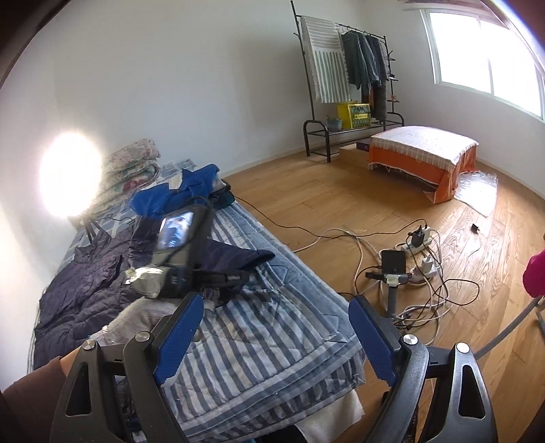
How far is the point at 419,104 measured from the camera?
2.06 meters

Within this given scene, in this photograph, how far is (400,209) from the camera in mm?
1058

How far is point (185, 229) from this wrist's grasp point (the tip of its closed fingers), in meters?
0.14

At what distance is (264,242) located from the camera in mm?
504

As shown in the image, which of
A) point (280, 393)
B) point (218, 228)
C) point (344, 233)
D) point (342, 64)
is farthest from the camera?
point (342, 64)

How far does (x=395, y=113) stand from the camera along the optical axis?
2.22 metres

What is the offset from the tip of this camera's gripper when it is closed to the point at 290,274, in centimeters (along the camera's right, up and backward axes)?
(3.1, -3.8, -28.0)

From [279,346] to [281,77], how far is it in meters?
2.28

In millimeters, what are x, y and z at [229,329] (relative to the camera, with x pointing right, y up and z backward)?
(-74, -155, -322)

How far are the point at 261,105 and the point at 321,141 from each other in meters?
0.81

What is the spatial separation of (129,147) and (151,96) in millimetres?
658

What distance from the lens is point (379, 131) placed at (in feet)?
7.02

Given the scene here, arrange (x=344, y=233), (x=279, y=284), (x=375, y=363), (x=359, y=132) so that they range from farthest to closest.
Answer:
(x=359, y=132) → (x=344, y=233) → (x=279, y=284) → (x=375, y=363)

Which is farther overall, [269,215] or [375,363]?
[269,215]

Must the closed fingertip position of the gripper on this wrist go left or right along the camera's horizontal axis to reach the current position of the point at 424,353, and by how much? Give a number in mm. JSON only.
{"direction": "right", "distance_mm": 59}

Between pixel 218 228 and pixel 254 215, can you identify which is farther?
pixel 254 215

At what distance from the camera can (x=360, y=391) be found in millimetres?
429

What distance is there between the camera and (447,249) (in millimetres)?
750

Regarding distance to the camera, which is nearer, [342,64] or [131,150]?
[131,150]

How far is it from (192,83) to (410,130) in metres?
1.99

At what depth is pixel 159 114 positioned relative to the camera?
1.39 meters

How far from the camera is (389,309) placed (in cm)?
58.1

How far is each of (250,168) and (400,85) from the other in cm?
264.0

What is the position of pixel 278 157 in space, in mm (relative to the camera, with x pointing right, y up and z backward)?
(42, 828, -2140)

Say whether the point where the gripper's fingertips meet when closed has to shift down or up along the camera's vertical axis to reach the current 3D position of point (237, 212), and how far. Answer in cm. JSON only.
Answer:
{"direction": "up", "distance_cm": 10.9}

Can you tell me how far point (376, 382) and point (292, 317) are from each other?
15.49 inches

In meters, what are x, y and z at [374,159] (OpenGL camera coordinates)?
(0.796, 0.610, -1.471)
